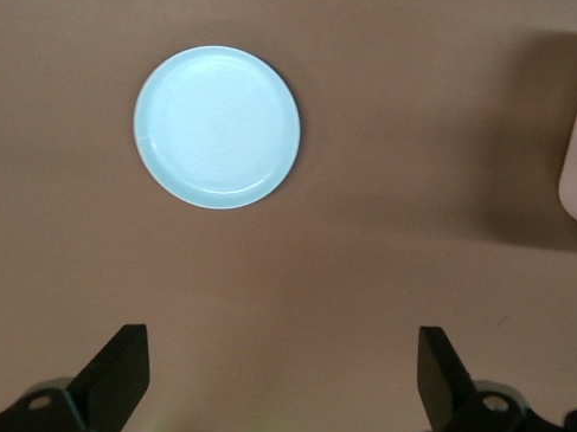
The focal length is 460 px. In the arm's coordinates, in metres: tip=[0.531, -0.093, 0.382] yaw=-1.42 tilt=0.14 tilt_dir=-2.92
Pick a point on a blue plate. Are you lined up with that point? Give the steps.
Blue plate: pixel (217, 121)
Spot straight below the gripper: (299, 157)
Offset right in the picture ≈ -0.093 m
Offset up in the picture ≈ 0.047 m
Picture right, in the arm's axes = (cos(yaw), sin(yaw)) = (cos(-1.42), sin(-1.42)) = (0.150, -0.989)
Picture up, in the arm's axes = (-sin(yaw), cos(yaw)) = (0.989, 0.150)
Move = offset right × picture right + offset up × picture up = -0.093 × (0.150, -0.989) + 0.047 × (0.989, 0.150) = (0.033, 0.099) m
Target = tip + move = (0.531, -0.093) + (0.033, 0.099) = (0.564, 0.006) m
Distance to move = √(0.033² + 0.099²) = 0.104 m
Lined up (within 0.02 m)? 0.104 ≥ 0.02, so no
